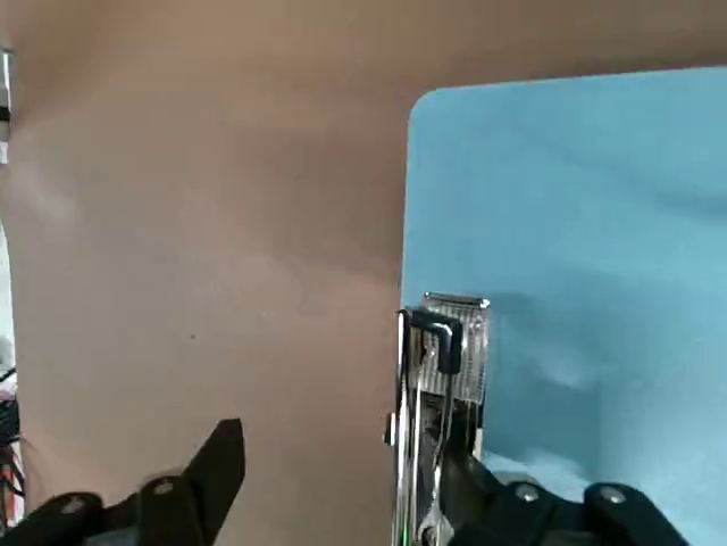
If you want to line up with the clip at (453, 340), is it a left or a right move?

Right.

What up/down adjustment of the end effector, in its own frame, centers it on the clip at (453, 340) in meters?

Up 0.037 m.

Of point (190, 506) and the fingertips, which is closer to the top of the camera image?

The fingertips.

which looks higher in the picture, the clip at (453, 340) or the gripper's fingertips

The clip at (453, 340).

